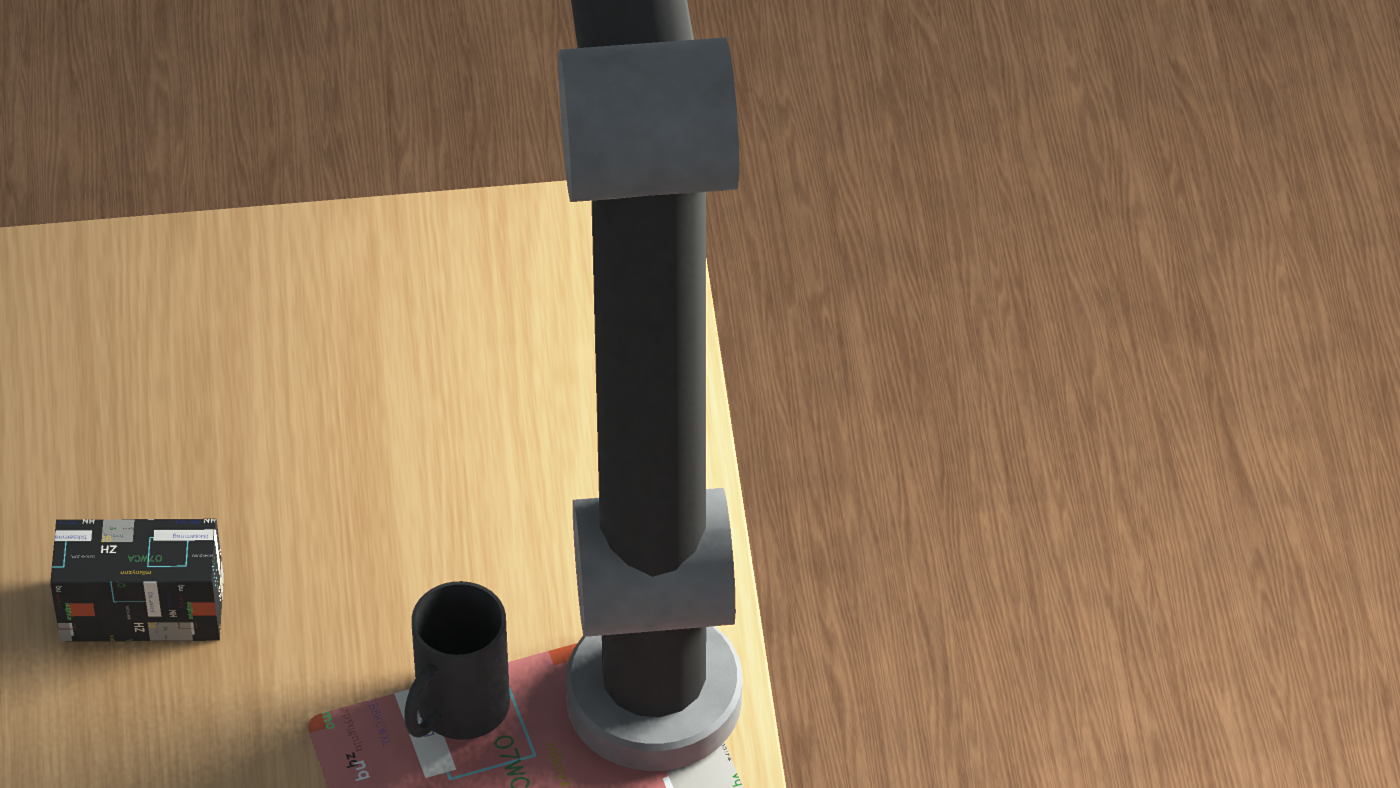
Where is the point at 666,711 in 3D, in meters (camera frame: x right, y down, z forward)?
(-0.026, 0.242, 3.647)

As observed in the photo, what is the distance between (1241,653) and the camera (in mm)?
4707

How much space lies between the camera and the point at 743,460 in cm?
485.4

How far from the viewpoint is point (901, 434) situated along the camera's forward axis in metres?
4.876

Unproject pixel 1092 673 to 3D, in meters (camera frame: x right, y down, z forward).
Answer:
(0.385, 0.274, 4.691)

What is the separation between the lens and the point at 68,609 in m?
3.704

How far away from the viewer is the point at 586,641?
3.695 meters

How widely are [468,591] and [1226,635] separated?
1285 mm

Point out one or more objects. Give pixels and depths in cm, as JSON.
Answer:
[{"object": "mug", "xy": [458, 662], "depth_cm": 359.9}]

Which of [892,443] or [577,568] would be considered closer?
[577,568]

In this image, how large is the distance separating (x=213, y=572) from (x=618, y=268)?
0.571m

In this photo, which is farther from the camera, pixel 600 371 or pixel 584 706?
pixel 584 706

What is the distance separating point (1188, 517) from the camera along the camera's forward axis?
4.811 meters

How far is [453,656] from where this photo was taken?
3595 millimetres

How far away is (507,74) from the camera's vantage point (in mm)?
5184

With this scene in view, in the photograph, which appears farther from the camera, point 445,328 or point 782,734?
point 782,734

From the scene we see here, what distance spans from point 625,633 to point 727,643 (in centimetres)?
16.5

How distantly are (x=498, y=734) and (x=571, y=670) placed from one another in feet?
0.247
